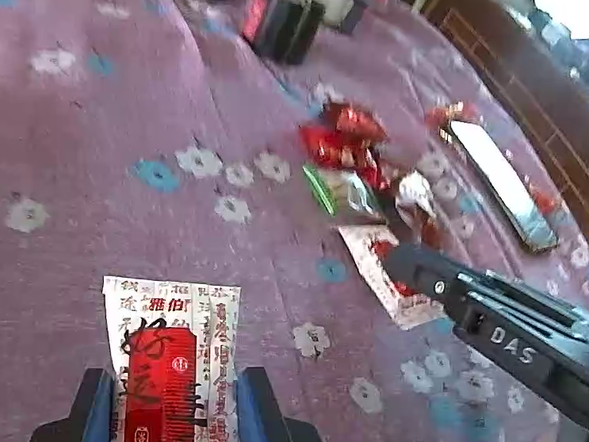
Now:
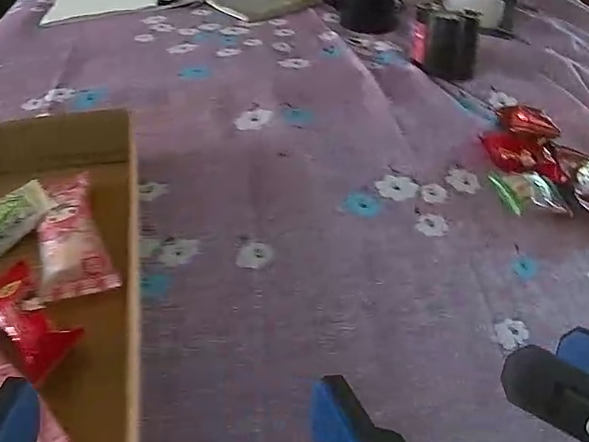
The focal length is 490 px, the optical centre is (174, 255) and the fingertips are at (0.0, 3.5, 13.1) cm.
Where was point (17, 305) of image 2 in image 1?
out of view
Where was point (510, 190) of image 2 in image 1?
[324, 187]
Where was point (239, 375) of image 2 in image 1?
out of view
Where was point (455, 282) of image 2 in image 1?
[251, 277]
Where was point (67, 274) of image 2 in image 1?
out of view
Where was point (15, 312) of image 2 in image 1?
out of view
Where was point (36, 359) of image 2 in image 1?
out of view
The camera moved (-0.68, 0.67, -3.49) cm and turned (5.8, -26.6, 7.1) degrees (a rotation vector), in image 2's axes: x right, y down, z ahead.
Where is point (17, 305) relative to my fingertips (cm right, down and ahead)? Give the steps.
Match in image 1: out of view, so can't triangulate
Estimated depth ≈ 21.6 cm
Right of the camera ≈ -7.2 cm
Down from the camera ≈ 2.3 cm
From the fingertips = (right, down, depth) − fingertips = (-7.2, 2.3, 21.6) − (0.0, 3.5, 13.1) = (-7.2, -1.2, 8.5) cm
Between the fingers? no
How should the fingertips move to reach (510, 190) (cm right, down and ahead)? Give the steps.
Match in image 1: (324, 187)
Lens distortion: too large to triangulate
Estimated depth ≈ 24.6 cm
Right of the camera ≈ 20.4 cm
Down from the camera ≈ -4.0 cm
From the fingertips = (right, down, depth) − fingertips = (20.4, -4.0, 24.6) − (0.0, 3.5, 13.1) = (20.4, -7.5, 11.5) cm
Between the fingers? no
